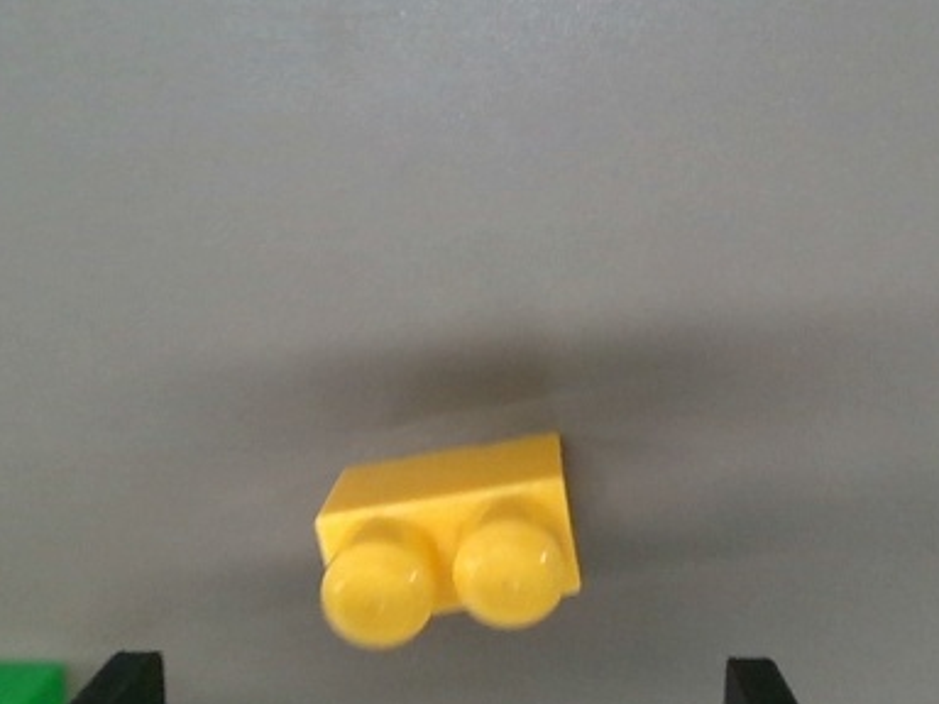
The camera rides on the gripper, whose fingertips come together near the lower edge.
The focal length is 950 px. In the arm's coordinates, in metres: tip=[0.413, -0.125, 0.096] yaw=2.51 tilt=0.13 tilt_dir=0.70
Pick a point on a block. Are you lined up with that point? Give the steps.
Block: at (456, 529)
Where the gripper would land: (471, 537)
Error right in the picture ≈ -0.004 m
Error up in the picture ≈ -0.002 m
Picture right, in the arm's axes = (cos(yaw), sin(yaw)) = (cos(2.51), sin(2.51)) = (-0.807, 0.590)
Picture up, in the arm's axes = (-sin(yaw), cos(yaw)) = (-0.590, -0.807)
Move = error right × picture right + error up × picture up = -0.004 × (-0.807, 0.590) + (-0.002) × (-0.590, -0.807) = (0.004, -0.001) m
New position = tip + move = (0.413, -0.125) + (0.004, -0.001) = (0.417, -0.126) m
Distance to move = √(0.004² + (-0.001)²) = 0.004 m
Lined up (within 0.02 m)? 0.004 < 0.02, so yes
